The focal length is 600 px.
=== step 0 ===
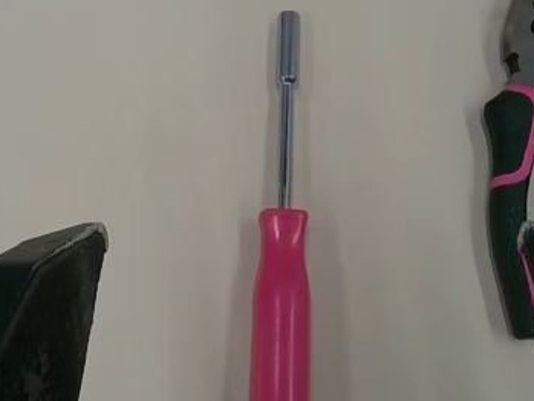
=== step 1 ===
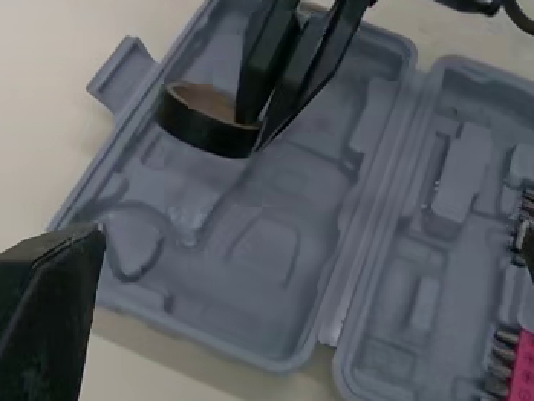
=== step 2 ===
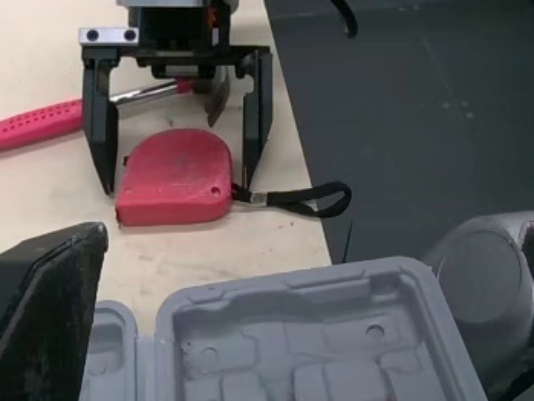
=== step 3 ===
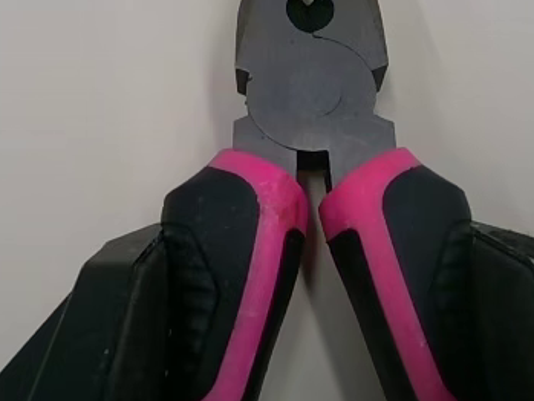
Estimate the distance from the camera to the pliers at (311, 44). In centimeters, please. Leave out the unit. 10.0
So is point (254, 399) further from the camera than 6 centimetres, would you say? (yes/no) yes
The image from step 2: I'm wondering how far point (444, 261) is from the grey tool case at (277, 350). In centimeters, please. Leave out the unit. 15.8
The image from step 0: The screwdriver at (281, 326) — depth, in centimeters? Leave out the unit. 21.2
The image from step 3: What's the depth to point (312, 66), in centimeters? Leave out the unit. 9.9
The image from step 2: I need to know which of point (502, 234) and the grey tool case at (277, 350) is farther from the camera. point (502, 234)
